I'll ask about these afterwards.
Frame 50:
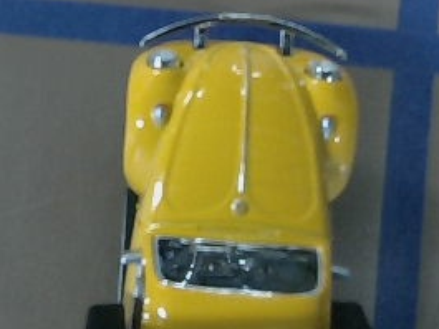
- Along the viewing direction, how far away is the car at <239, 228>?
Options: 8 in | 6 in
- 6 in
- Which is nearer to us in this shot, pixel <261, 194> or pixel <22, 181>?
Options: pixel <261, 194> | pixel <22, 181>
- pixel <261, 194>
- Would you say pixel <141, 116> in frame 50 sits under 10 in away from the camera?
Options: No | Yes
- Yes
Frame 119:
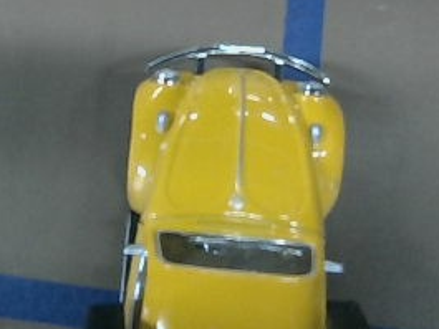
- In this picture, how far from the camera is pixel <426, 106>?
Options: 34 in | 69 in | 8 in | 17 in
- 8 in
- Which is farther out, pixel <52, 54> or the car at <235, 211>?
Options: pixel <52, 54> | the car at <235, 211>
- pixel <52, 54>
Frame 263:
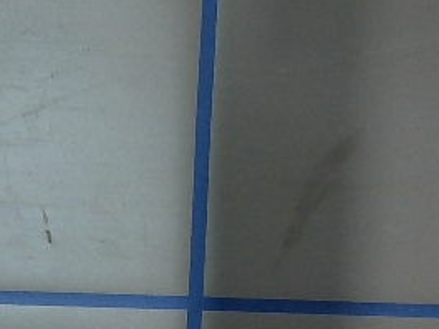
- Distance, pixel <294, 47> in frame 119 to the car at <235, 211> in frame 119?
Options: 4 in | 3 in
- 3 in
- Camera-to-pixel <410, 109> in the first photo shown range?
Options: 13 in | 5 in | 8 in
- 8 in
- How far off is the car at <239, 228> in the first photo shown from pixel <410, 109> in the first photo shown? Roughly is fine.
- 3 in
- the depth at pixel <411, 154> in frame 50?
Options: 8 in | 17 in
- 8 in
